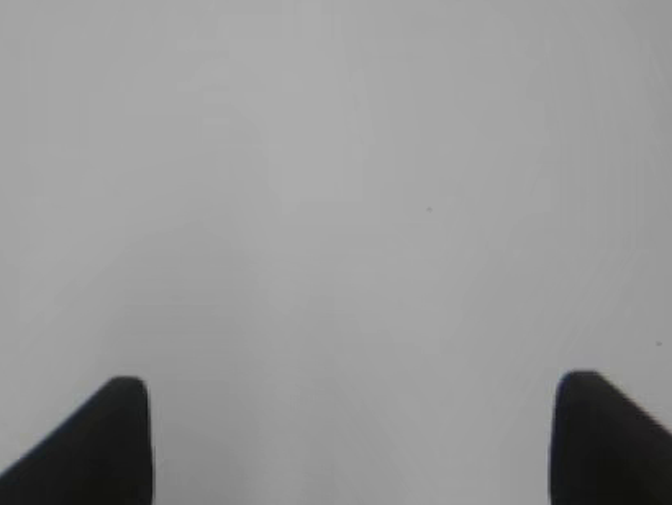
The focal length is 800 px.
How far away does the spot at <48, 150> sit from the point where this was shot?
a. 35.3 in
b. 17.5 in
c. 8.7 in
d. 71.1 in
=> b
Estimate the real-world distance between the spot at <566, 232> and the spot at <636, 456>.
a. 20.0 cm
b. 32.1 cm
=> b
